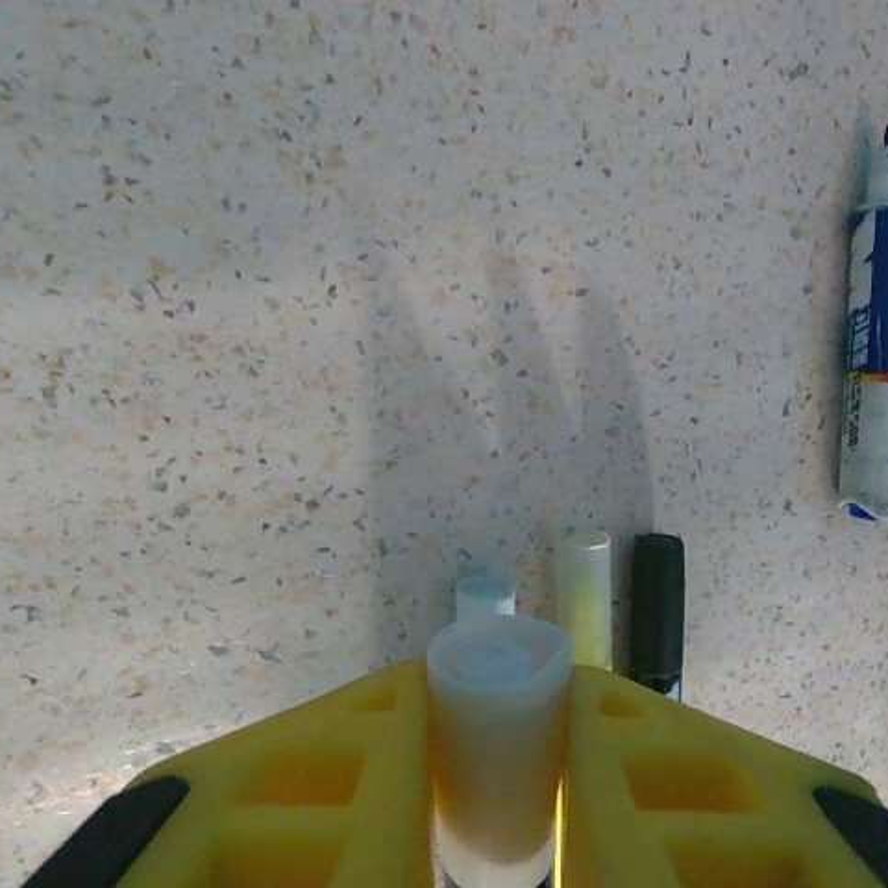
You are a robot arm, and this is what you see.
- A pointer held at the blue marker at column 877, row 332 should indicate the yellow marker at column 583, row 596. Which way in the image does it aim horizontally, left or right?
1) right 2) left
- 2
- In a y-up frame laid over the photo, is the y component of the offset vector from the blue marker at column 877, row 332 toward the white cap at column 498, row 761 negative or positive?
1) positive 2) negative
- 2
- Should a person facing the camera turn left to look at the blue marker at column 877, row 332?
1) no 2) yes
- 2
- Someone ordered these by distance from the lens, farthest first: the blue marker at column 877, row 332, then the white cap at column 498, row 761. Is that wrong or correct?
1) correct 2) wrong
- 1
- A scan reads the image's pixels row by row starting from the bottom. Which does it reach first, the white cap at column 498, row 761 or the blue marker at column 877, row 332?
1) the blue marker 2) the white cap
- 2
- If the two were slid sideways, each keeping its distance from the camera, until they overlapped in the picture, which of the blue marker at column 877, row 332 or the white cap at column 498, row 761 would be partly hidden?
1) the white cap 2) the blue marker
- 2
